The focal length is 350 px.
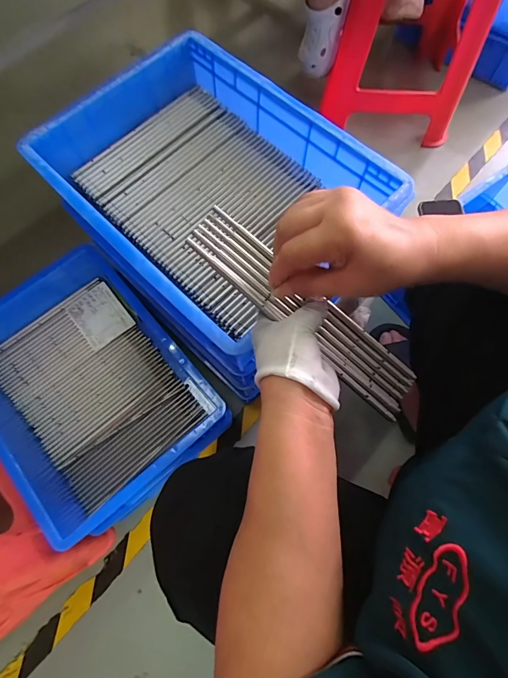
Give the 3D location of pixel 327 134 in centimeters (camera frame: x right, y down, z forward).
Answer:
(9.4, -26.1, 44.4)

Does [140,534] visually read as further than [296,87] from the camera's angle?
No

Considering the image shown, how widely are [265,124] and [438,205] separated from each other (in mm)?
351

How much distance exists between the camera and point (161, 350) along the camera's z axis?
2.160ft

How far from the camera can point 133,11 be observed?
41.26 inches

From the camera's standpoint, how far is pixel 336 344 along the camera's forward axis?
1.082 feet

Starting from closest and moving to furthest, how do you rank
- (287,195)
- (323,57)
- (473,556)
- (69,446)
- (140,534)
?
(473,556) → (287,195) → (69,446) → (140,534) → (323,57)

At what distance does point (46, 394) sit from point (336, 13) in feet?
3.261

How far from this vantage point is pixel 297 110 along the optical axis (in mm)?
452

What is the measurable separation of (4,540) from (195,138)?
0.606m

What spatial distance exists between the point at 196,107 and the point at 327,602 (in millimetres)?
630

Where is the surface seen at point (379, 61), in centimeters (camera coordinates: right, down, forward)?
(39.0, -86.3, 108.1)

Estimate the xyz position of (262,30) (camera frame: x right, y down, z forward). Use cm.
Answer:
(2.4, -92.8, 104.5)

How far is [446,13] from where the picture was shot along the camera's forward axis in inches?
36.19

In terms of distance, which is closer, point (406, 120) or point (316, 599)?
point (316, 599)

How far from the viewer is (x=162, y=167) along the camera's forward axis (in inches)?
19.99

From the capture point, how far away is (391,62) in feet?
3.540

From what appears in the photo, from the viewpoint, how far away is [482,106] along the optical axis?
101.9 cm

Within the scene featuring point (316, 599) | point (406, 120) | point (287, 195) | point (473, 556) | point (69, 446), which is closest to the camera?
point (473, 556)

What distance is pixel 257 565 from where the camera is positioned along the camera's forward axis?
0.770ft

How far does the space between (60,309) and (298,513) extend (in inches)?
23.97

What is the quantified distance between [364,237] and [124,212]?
37.2 centimetres
